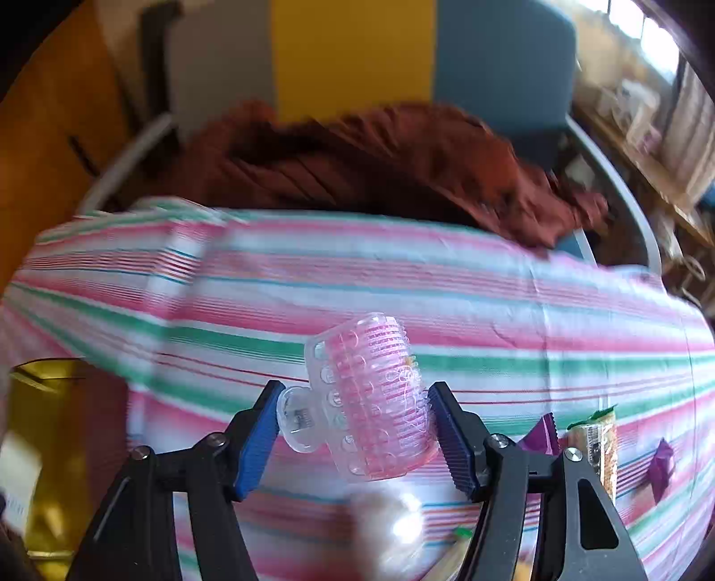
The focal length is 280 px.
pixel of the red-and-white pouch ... Not visible
distance camera to the rust-brown garment at column 380, row 152 ... 273 mm
farther from viewpoint the spot at pixel column 225, row 136 vs the pink hair roller ... The spot at pixel column 225, row 136
